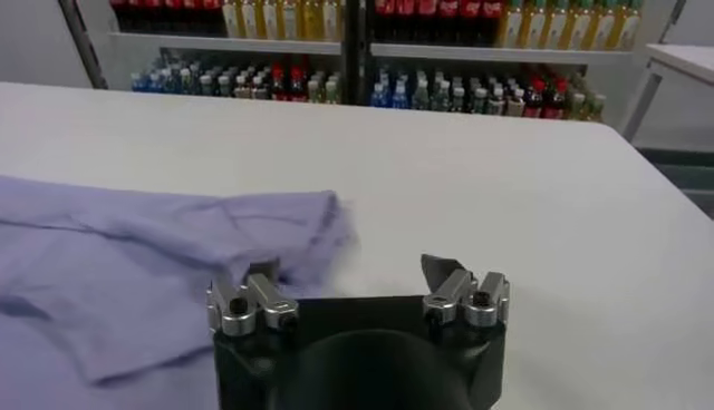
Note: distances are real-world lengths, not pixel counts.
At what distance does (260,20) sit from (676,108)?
2225 mm

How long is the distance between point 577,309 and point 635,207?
0.19 meters

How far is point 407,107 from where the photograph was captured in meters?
1.46

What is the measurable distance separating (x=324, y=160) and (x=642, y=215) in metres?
0.37

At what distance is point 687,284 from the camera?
323mm

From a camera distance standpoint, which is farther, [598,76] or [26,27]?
[26,27]

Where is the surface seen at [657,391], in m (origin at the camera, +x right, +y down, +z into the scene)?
(0.199, 0.122, 0.246)

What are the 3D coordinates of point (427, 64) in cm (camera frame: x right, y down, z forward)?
(28.4, -61.7, 156.7)

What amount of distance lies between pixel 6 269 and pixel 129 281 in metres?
0.11

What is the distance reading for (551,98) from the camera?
4.482 ft

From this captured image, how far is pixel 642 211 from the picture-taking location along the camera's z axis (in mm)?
407

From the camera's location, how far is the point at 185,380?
0.24 m

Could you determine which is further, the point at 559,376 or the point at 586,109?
the point at 586,109

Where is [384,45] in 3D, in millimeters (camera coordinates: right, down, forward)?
(82, -580, 1301)

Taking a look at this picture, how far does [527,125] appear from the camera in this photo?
1.916 ft

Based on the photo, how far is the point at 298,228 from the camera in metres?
0.37

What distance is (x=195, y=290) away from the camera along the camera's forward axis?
0.31 meters

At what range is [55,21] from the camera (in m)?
2.02

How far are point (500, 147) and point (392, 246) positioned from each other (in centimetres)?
26.2

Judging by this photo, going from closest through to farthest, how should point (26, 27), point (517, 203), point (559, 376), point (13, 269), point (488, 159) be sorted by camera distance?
point (559, 376) < point (13, 269) < point (517, 203) < point (488, 159) < point (26, 27)

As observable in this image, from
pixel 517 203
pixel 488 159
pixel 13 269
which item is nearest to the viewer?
pixel 13 269

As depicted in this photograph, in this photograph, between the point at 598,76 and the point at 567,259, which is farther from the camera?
the point at 598,76

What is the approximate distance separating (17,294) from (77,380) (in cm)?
10.9
